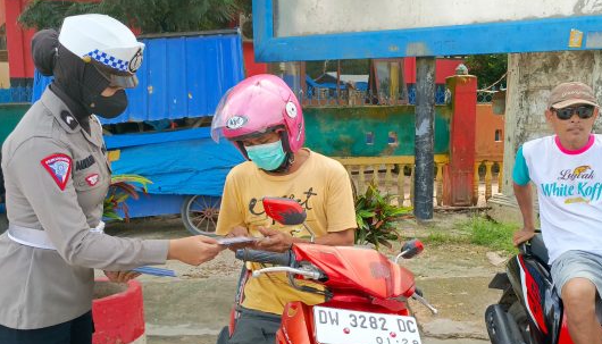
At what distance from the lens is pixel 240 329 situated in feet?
7.55

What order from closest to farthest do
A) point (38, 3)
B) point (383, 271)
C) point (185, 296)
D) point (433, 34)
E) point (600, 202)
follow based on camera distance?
point (383, 271) < point (600, 202) < point (185, 296) < point (433, 34) < point (38, 3)

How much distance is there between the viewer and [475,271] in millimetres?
5708

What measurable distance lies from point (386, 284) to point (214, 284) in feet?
12.8

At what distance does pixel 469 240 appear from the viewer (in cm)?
671

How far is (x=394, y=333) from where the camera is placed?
181 cm

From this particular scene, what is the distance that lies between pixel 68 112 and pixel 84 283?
60cm

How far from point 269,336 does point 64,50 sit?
4.00 feet

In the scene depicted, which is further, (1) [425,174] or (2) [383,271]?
(1) [425,174]

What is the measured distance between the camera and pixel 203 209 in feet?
24.5

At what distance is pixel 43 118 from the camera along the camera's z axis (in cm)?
204

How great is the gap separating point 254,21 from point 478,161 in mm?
3737

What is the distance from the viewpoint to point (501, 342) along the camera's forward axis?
310 centimetres

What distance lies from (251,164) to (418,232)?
4.95 meters

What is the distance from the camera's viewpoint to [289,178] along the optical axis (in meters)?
2.43

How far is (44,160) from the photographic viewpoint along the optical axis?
76.7 inches

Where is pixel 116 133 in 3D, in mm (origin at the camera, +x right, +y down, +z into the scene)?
(-2207, -461, 7540)

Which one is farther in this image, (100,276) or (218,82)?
(218,82)

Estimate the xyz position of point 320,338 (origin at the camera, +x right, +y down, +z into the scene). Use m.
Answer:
(0.06, 0.47, 1.74)

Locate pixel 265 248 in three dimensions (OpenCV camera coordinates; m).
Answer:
(-0.12, 0.25, 2.07)

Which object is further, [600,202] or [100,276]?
[100,276]

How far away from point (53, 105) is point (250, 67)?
427 inches

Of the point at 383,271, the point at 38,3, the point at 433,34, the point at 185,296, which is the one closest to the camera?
the point at 383,271
